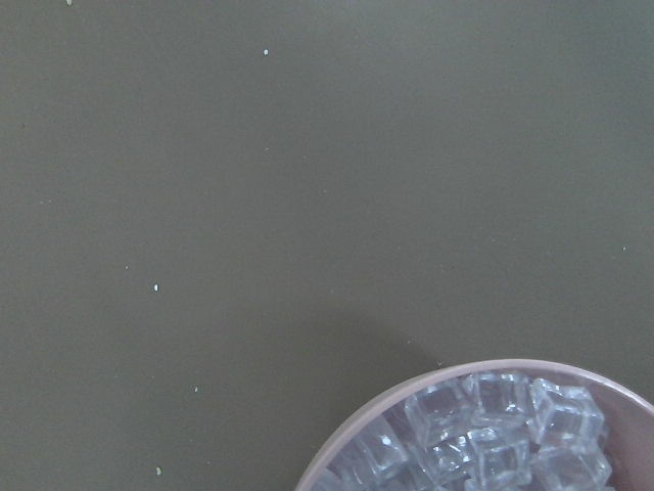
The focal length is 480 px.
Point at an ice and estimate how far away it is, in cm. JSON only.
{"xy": [439, 411], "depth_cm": 20.8}
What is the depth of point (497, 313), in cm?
29.0
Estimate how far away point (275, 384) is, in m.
0.270
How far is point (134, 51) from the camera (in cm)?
28.1
